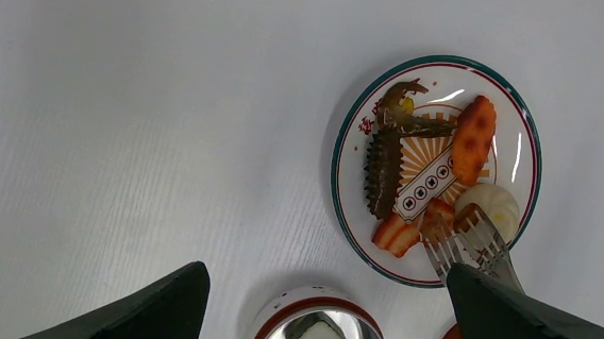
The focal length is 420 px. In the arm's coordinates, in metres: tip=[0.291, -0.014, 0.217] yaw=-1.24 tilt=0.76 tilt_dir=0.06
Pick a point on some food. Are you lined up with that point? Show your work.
Food: pixel (397, 235)
Where the gripper would land if it went straight down: (271, 210)
Gap right in the image ≈ 0.106 m
Gap up in the image ≈ -0.022 m
Image right, in the arm's axes = (cos(yaw), sin(yaw)) = (cos(-1.24), sin(-1.24)) = (0.325, -0.946)
Image up, in the arm's axes = (-sin(yaw), cos(yaw)) = (0.946, 0.325)
Move = gap right * image right + gap up * image up = 0.106 * (0.325, -0.946) + (-0.022) * (0.946, 0.325) = (0.014, -0.107) m
Target = tip + move = (0.291, -0.014) + (0.014, -0.107) = (0.305, -0.121) m
Length of the move = sqrt(0.014^2 + (-0.107)^2) = 0.108 m
Lined up (within 0.02 m)? 0.108 >= 0.02, so no
